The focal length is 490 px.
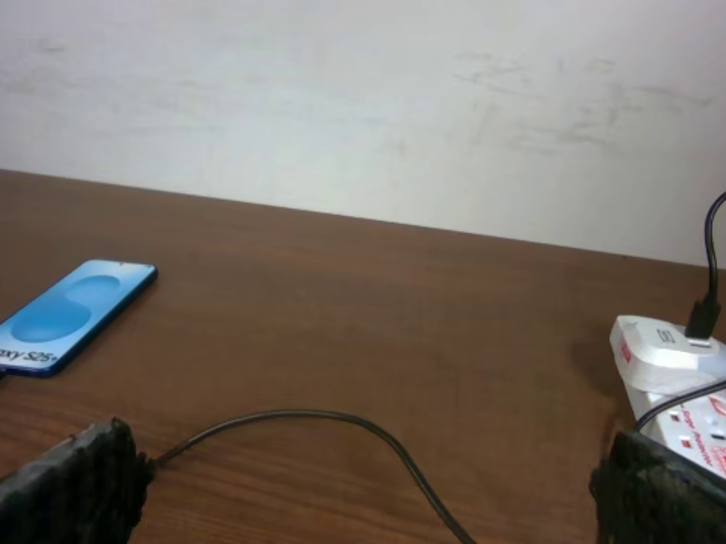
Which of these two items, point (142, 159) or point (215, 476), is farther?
point (142, 159)

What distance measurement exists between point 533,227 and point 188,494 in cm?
48.3

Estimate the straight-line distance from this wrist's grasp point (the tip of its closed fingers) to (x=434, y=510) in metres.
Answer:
0.21

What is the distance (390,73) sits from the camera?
1.814ft

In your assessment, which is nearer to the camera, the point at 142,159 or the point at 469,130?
the point at 469,130

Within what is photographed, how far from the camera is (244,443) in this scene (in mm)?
312

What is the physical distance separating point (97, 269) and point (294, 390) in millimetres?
250

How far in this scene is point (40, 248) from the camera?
1.713ft

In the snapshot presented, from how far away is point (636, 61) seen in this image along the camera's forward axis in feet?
1.63

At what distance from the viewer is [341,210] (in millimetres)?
645

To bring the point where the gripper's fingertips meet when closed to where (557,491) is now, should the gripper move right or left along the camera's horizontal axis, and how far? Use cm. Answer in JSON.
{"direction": "right", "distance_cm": 11.5}

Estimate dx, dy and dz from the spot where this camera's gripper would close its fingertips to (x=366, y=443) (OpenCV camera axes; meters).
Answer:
(0.001, 0.076, 0.223)

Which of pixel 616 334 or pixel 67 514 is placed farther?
pixel 616 334

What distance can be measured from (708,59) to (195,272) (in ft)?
1.84

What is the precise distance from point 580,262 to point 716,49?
0.25 metres

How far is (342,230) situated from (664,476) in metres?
0.54

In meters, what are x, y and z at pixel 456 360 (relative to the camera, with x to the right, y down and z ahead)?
(0.076, 0.072, 0.397)

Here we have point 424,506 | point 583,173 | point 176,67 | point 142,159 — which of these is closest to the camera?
point 424,506

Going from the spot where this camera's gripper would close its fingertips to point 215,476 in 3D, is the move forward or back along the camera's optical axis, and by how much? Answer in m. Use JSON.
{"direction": "forward", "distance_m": 0.194}

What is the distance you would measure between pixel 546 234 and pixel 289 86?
36.0 cm

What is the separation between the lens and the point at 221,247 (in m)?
0.55

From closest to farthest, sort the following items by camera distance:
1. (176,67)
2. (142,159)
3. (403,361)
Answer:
(403,361), (176,67), (142,159)

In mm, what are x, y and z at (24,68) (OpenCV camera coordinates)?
(-439, -265, 643)

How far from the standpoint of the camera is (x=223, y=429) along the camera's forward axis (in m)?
0.32

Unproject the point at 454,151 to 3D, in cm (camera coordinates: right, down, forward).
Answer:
(10.9, -14.2, 57.9)

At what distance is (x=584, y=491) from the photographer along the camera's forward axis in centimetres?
29.2

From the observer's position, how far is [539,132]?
0.55 m
